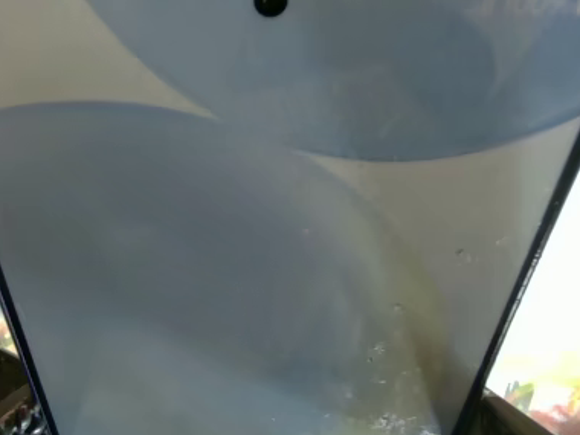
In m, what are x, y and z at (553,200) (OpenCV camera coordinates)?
(0.034, -0.002, 0.069)

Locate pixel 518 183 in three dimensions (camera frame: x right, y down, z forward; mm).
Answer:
(29, -4, 68)

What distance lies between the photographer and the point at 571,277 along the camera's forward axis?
1119 millimetres

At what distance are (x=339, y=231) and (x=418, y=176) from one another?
0.041 feet

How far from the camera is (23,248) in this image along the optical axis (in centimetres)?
6.5

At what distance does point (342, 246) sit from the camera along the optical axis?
71mm

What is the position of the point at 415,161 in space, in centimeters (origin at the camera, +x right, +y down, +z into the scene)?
(1.6, -0.7, 6.6)

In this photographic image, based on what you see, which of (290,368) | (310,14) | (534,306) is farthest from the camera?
(534,306)

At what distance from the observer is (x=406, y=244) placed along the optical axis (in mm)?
71

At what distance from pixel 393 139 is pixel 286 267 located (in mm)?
23

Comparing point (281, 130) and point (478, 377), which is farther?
point (478, 377)

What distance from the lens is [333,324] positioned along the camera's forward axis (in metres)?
0.077

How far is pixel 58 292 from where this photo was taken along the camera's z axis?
2.73 inches

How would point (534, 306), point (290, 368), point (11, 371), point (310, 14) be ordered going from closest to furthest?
point (310, 14)
point (290, 368)
point (11, 371)
point (534, 306)

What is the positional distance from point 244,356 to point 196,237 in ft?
0.077

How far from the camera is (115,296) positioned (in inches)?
2.79

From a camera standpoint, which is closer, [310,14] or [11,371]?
[310,14]

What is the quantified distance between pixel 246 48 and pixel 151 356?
0.049 m

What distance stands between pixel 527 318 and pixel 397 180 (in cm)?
124.4

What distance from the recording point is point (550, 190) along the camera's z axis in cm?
6.8

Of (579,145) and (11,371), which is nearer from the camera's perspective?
(579,145)

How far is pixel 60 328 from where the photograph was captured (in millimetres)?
72

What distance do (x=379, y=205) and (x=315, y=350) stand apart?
1.05 inches
